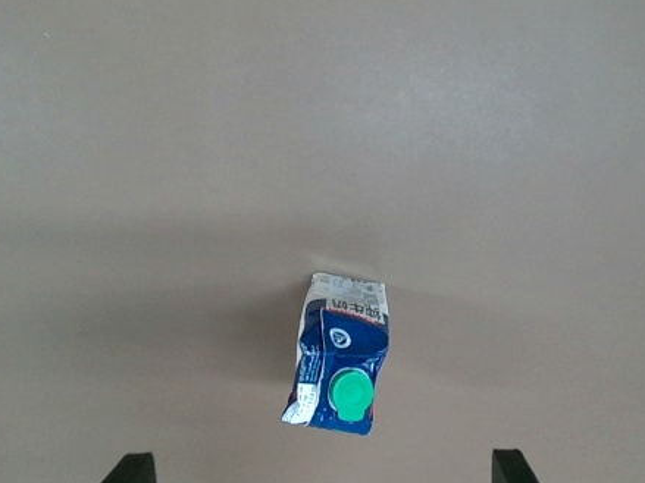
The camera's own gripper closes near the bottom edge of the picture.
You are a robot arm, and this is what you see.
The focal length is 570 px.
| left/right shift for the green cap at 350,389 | Right: 0.2 inches |
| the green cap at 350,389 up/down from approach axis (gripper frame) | Down: 2.6 inches |
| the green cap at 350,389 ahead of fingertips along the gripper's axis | 9.4 inches |
